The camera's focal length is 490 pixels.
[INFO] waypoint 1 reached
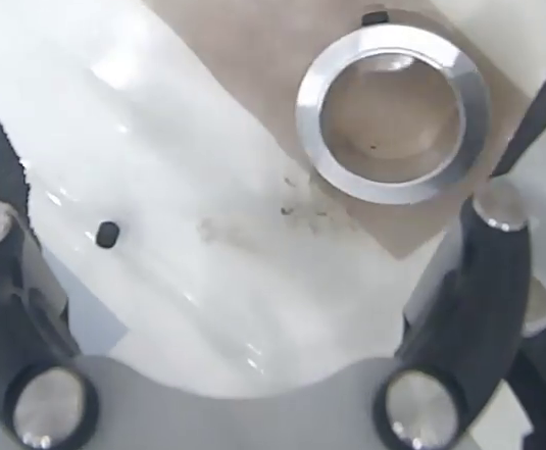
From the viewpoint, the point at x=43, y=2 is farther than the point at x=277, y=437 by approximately 8 centimeters.
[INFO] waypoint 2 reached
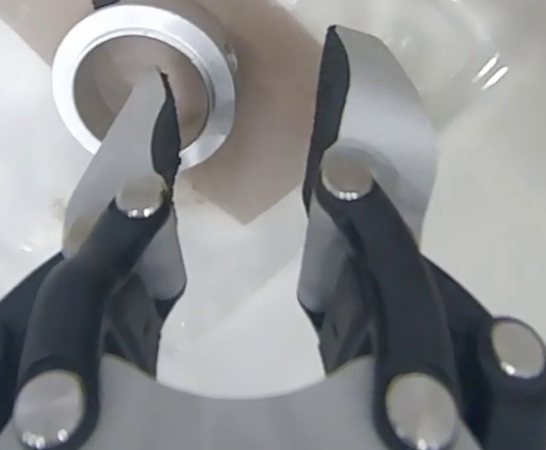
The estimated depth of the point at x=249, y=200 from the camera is 16 centimeters.
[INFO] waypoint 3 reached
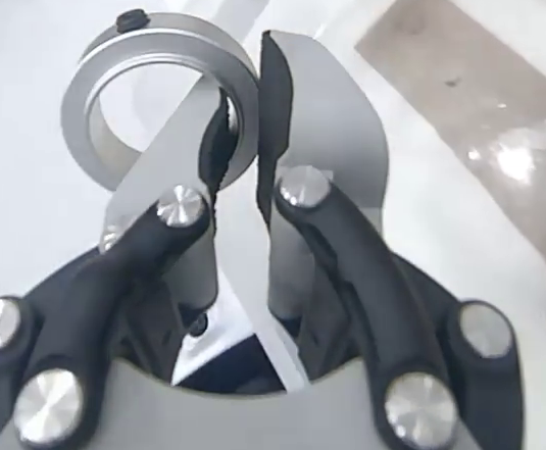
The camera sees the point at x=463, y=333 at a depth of 8 centimeters.
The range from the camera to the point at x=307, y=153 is 10 centimeters.
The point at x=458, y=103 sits 26 centimeters from the camera.
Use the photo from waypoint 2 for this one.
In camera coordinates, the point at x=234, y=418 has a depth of 7 centimeters.
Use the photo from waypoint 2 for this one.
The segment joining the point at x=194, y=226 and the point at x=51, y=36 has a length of 8 centimeters.
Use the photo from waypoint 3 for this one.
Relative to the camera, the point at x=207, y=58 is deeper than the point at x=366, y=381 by 4 centimeters.
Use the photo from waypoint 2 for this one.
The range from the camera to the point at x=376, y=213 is 9 centimeters.
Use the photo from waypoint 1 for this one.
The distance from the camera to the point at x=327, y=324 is 18 centimeters.
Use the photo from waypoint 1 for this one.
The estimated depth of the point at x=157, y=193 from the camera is 17 centimeters.
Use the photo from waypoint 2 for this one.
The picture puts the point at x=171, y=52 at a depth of 12 centimeters.
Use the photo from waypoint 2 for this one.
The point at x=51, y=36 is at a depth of 12 centimeters.
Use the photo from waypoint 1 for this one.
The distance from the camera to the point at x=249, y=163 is 16 centimeters.
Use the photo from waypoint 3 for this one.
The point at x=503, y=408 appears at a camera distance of 7 centimeters.
